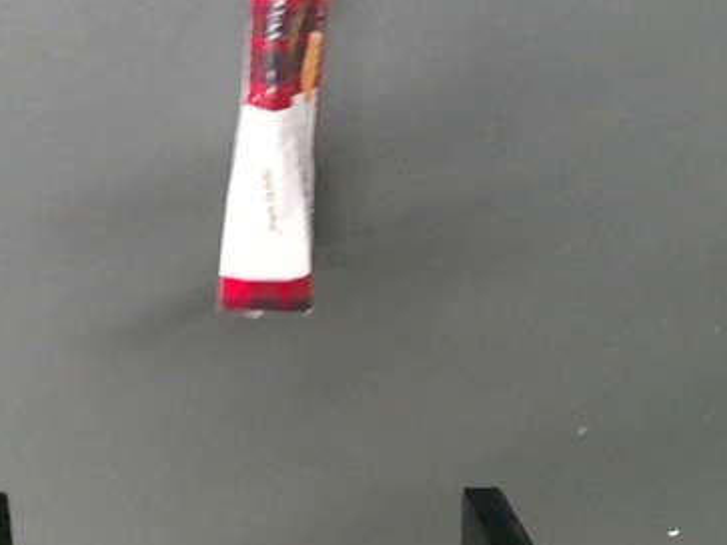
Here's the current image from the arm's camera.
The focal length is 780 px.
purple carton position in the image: no purple carton visible
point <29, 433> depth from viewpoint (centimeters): 45.2
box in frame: 1
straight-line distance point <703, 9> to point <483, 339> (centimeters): 21.7
